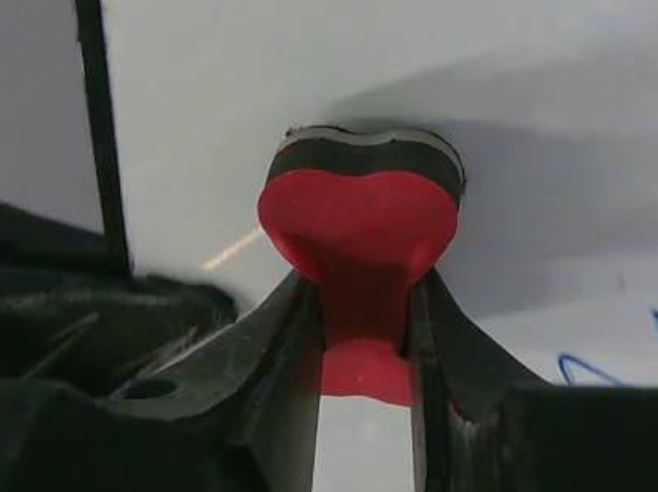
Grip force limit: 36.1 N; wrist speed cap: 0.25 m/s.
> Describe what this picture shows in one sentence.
A dark robot gripper holds a red object with a dark and light grey layered edge against a white surface that has some blue marks on it.
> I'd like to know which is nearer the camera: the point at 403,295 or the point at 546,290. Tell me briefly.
The nearer one is the point at 403,295.
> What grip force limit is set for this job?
The grip force limit is 36.1 N.
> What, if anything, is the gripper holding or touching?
The gripper is holding a red whiteboard eraser with a dark and light grey layered edge.
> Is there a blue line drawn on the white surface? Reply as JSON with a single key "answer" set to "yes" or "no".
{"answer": "yes"}
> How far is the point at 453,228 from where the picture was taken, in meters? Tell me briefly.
0.115 m or so.
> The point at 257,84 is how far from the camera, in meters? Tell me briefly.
Maybe 0.139 m.
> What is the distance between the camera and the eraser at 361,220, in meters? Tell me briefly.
0.115 m, roughly.
